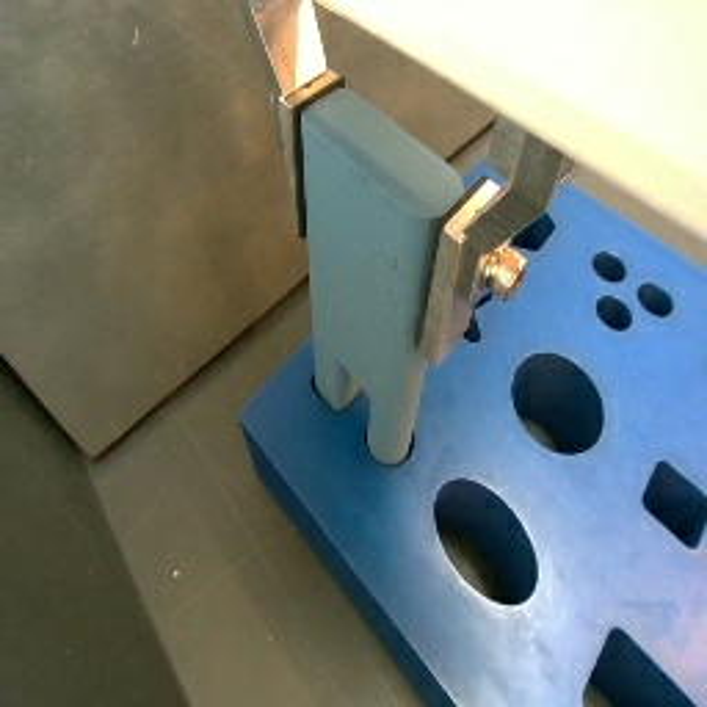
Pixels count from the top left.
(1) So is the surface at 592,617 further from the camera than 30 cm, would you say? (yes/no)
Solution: no
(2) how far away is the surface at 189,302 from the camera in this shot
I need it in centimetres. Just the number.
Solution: 26.8
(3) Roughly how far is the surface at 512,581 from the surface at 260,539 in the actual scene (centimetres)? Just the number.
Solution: 12.9
